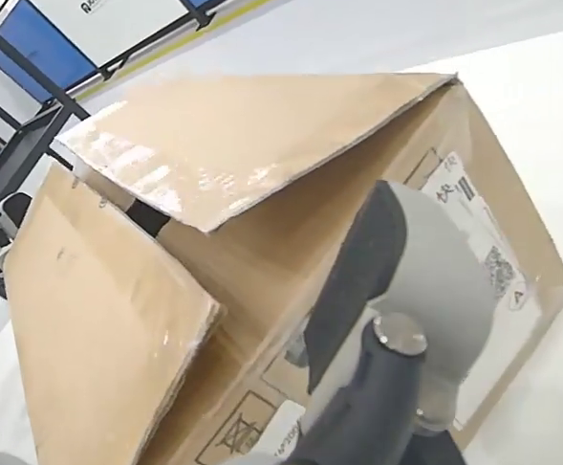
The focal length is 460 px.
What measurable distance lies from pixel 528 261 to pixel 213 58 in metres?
2.582

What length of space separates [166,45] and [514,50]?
10.988 ft

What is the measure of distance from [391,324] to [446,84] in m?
0.141

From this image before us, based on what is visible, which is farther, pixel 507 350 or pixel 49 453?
pixel 507 350

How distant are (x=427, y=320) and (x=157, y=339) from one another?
12.4 centimetres

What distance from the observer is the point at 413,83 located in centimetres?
20.1

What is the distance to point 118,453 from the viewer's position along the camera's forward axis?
0.175m

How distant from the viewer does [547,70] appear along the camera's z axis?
1.251 ft

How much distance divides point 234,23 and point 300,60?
0.992 metres

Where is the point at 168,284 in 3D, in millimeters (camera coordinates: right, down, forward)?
(-47, 25, 194)

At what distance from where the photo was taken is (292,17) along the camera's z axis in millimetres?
2287

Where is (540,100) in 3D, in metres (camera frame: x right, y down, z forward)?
(0.181, -0.092, 0.371)

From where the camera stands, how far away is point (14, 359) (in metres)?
0.603

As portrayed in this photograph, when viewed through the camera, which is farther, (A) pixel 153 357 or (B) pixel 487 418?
(B) pixel 487 418

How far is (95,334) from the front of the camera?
22.0cm

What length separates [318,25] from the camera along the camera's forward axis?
2.072 meters

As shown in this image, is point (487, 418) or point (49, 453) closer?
point (49, 453)

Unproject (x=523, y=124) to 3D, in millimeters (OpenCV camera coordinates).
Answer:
(167, -74, 369)

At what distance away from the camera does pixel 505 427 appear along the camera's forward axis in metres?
0.281

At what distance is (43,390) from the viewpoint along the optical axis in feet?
0.763

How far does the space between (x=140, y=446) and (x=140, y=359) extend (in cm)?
3.1
